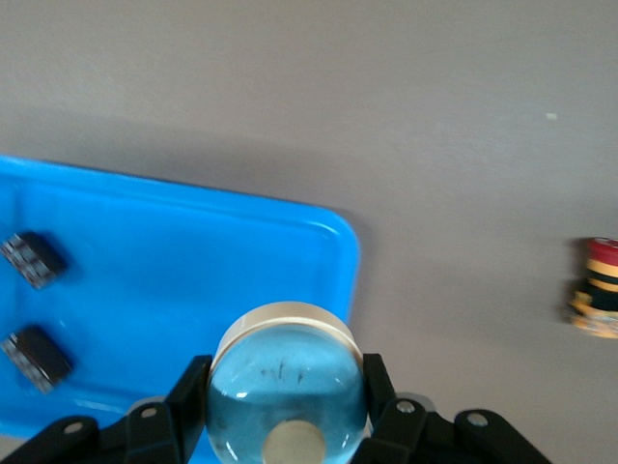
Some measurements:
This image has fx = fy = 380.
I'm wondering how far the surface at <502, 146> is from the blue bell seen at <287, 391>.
Around 27.4 cm

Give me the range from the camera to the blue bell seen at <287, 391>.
Around 12.0 cm

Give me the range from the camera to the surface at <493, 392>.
Around 35.0 cm

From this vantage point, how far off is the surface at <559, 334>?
Around 33.4 cm

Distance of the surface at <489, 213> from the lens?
Around 31.5 cm

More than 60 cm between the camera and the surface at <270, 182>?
No

